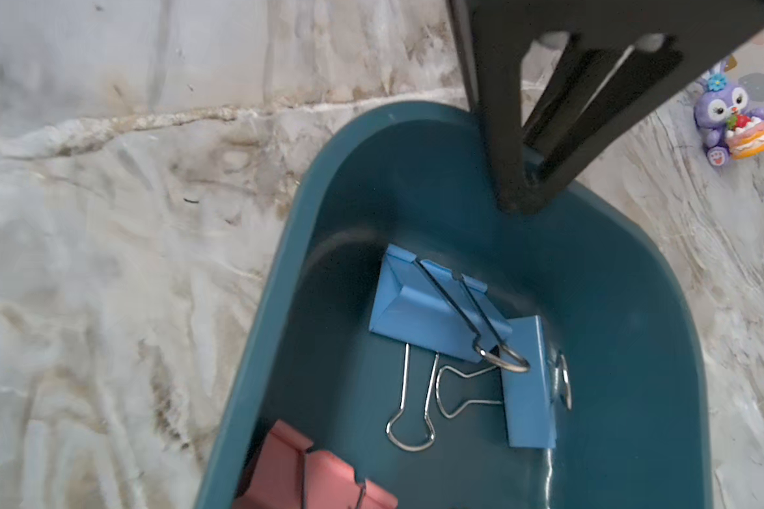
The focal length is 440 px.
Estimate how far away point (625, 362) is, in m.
0.187
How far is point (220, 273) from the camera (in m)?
0.148
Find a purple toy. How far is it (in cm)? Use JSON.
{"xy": [725, 101], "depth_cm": 34.6}
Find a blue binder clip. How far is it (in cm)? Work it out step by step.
Position in the image: (434, 310)
Opposite edges: (442, 353), (468, 276)
Apparent size = sqrt((468 - 442)^2 + (353 - 276)^2) = 81 px
Real size ≈ 3.2 cm
Distance from the camera = focal length * real size / apparent size = 440 * 3.2 / 81 = 17.4 cm
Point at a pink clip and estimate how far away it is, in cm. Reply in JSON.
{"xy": [269, 505], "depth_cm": 12.1}
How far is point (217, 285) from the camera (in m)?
0.147
